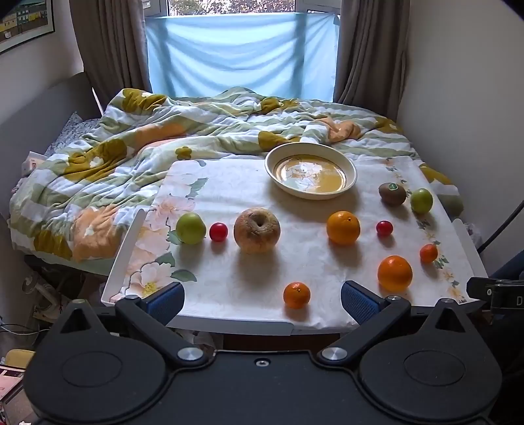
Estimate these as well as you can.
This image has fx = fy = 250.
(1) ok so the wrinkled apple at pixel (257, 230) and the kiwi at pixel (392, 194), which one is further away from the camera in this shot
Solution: the kiwi
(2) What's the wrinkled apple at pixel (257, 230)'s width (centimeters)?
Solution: 6.9 cm
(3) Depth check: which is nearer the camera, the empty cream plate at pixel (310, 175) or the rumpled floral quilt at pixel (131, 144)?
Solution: the empty cream plate
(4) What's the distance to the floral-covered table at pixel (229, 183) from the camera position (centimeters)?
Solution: 49.7 cm
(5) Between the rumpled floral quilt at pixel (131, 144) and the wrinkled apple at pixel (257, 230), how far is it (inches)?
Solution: 34.7 in
